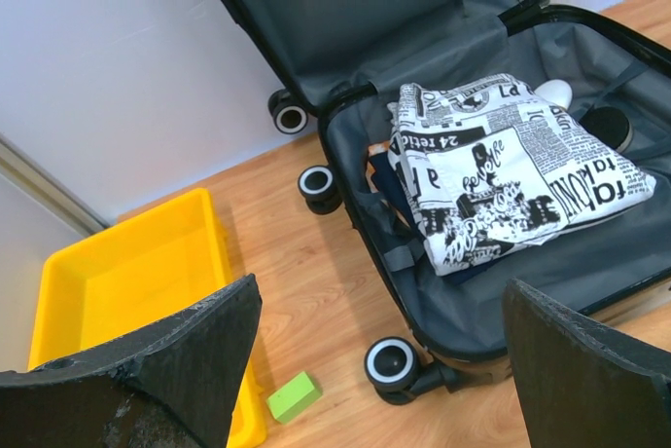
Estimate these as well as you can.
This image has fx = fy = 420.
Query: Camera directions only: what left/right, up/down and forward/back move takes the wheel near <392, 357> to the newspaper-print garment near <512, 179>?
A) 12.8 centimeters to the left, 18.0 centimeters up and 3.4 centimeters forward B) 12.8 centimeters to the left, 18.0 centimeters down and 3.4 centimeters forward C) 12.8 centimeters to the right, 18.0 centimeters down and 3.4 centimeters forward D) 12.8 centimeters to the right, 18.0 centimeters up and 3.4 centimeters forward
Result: D)
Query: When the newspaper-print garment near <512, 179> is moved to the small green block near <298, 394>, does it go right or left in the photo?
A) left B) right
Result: A)
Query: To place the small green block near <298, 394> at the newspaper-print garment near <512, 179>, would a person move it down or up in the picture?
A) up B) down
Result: A)
